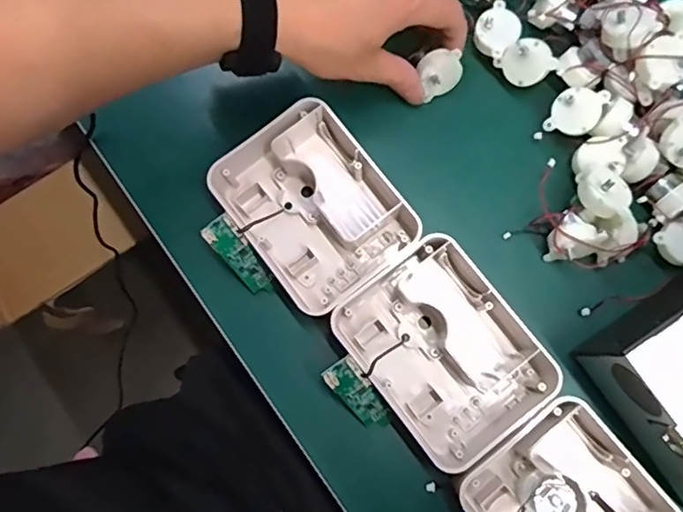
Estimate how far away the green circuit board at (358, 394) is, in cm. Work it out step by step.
Edges: (335, 362), (382, 425)
Physical span ≈ 5.2 cm
Span in pixels = √((382 − 335)² + (425 − 362)²) = 79 px
Focal length ≈ 550 px
Depth = focal length × physical span ÷ span in pixels = 550 × 5.2 ÷ 79 = 36.2 cm
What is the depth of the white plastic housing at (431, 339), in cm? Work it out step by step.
Edges: (379, 273), (509, 434)
Physical span ≈ 13.7 cm
Span in pixels = √((509 − 379)² + (434 − 273)²) = 207 px
Depth = focal length × physical span ÷ span in pixels = 550 × 13.7 ÷ 207 = 36.4 cm
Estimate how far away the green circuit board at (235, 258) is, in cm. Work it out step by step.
Edges: (212, 219), (268, 290)
Physical span ≈ 6.2 cm
Span in pixels = √((268 − 212)² + (290 − 219)²) = 90 px
Depth = focal length × physical span ÷ span in pixels = 550 × 6.2 ÷ 90 = 37.9 cm
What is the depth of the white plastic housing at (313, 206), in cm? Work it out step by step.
Edges: (257, 131), (369, 278)
Physical span ≈ 12.9 cm
Span in pixels = √((369 − 257)² + (278 − 131)²) = 185 px
Depth = focal length × physical span ÷ span in pixels = 550 × 12.9 ÷ 185 = 38.4 cm
